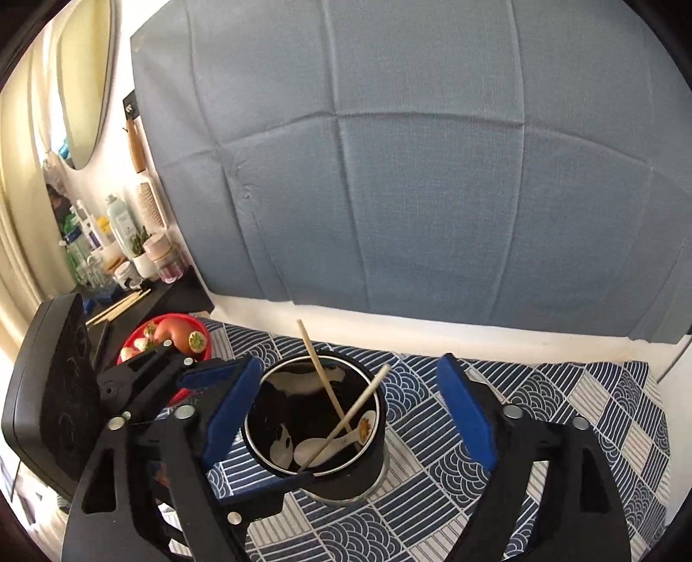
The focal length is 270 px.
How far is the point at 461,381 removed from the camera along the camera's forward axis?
96mm

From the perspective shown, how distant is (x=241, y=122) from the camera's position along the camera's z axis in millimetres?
287

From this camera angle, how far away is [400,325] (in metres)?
0.43

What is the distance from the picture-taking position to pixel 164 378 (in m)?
0.14

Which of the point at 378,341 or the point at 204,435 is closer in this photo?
the point at 204,435

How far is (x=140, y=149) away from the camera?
348mm

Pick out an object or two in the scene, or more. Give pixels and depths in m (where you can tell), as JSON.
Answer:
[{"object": "grey-blue padded panel", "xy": [389, 173], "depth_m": 0.283}, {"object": "spoon", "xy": [329, 445]}, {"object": "chopsticks", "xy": [321, 376], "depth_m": 0.207}]

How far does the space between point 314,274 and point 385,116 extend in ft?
0.87

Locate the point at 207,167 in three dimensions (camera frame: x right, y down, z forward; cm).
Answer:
(-21.8, -19.0, 34.9)

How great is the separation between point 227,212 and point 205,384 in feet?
1.07

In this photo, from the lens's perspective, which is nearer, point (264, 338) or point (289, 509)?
point (289, 509)

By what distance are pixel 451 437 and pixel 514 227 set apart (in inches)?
10.61

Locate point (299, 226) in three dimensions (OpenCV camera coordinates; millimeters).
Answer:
(-65, -88, 372)

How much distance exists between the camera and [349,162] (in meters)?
0.29

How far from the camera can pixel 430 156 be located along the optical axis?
0.834 ft

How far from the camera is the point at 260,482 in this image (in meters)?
0.25

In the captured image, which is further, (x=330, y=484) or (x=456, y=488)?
(x=456, y=488)

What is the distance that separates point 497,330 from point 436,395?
15.8 cm
